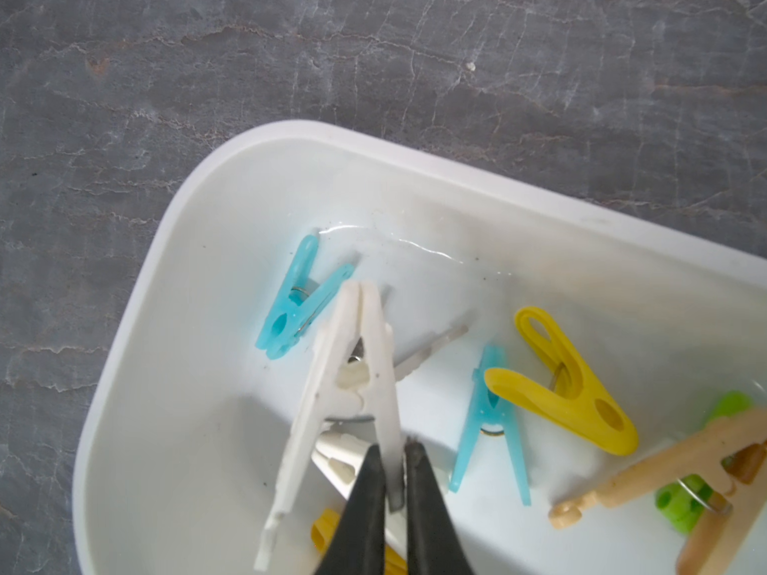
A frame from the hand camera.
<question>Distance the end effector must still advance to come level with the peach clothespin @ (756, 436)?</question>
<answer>About 1.0cm</answer>
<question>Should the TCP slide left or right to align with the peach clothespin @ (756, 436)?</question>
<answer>Right</answer>
